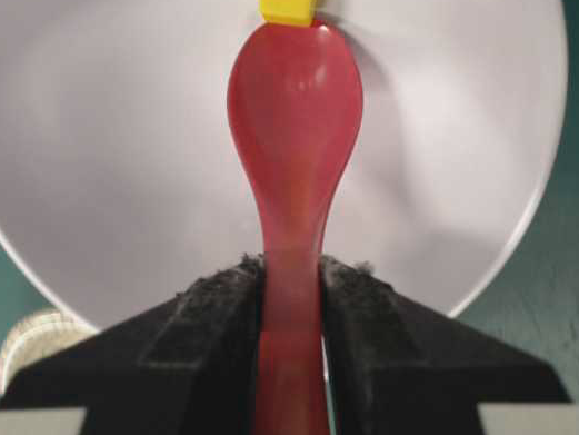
How far into the scene is the bowl @ (88, 146), counting from the camera? Reply in plain English.

I'd say 21.0cm.

Checking: how far is pixel (308, 249) from my camera right now? Reply in plain English.

I'd say 16.4cm.

Pixel (446, 226) and pixel (282, 274): which one is nearer to the camera? Reply in plain English.

That's pixel (282, 274).

